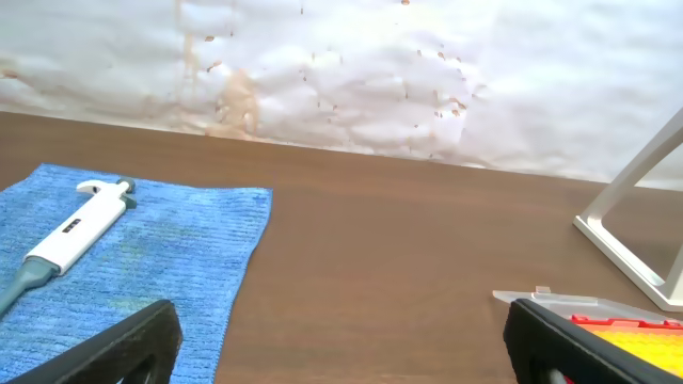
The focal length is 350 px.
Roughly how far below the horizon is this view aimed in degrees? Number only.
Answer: 30
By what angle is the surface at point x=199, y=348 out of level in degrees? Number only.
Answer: 1
